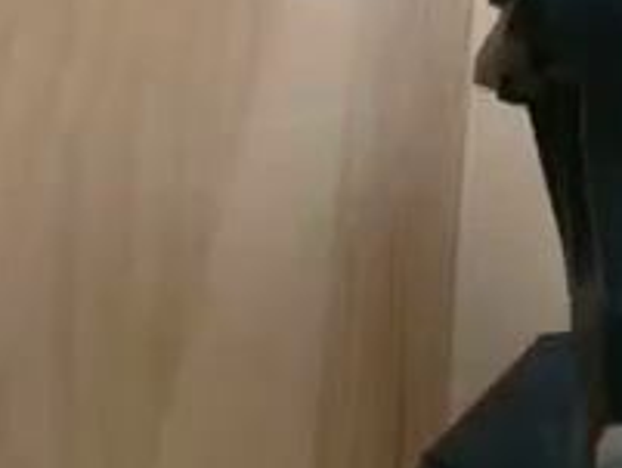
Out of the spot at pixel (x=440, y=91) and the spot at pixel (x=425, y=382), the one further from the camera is the spot at pixel (x=440, y=91).
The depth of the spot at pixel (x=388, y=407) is seventeen centimetres.
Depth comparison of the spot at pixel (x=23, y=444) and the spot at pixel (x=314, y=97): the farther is the spot at pixel (x=314, y=97).
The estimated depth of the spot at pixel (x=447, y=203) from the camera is twenty centimetres.
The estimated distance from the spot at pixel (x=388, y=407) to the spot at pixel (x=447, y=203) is five centimetres.
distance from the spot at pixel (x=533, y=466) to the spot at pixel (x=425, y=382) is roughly eleven centimetres
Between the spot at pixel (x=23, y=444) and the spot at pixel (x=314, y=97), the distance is nine centimetres.
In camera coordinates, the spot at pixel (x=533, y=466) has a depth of seven centimetres.
